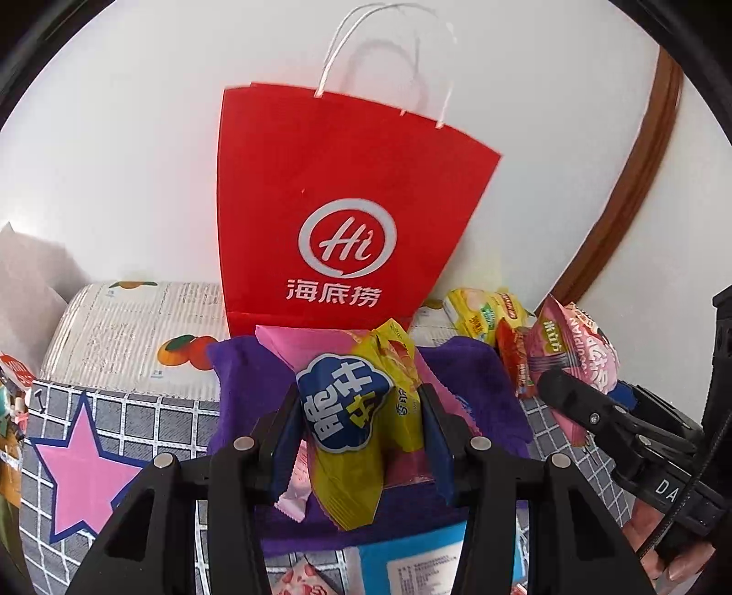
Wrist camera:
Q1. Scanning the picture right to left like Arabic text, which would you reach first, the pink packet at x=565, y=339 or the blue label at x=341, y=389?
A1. the pink packet

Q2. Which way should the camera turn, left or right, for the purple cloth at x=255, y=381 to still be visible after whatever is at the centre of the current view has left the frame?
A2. left

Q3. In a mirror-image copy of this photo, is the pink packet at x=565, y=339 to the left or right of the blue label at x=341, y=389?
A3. left

